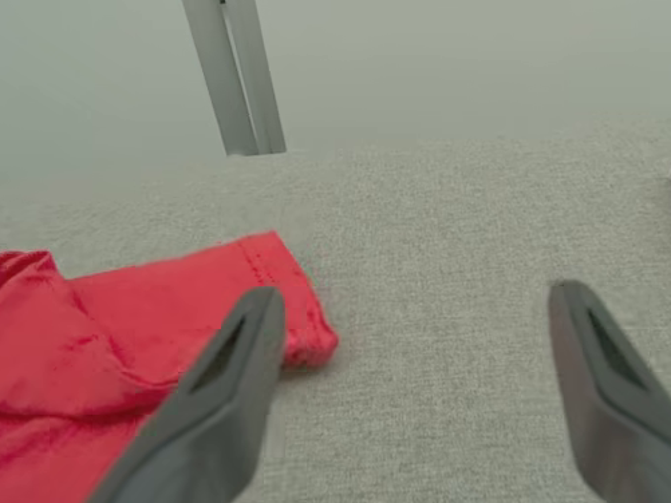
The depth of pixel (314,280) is 31.3 cm.
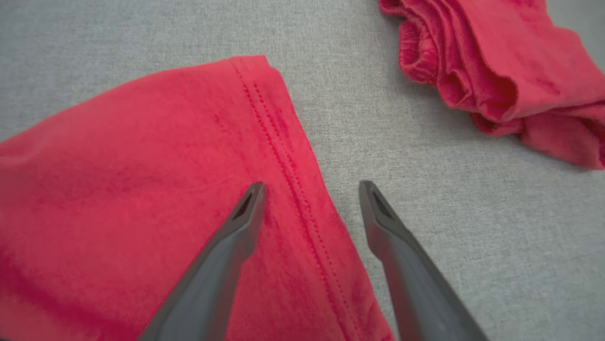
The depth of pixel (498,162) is 14.0 cm.
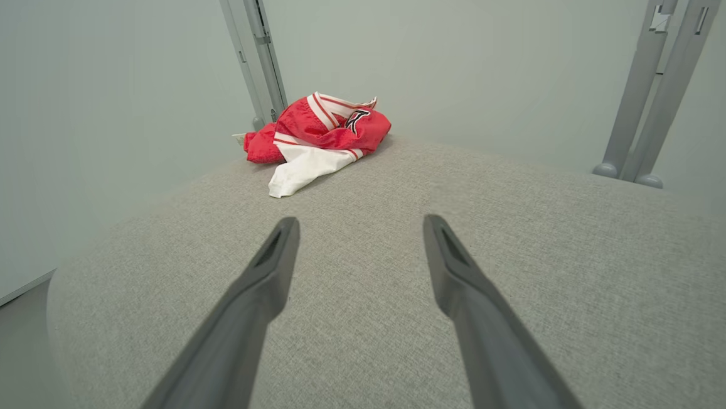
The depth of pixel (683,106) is 48.2 cm.
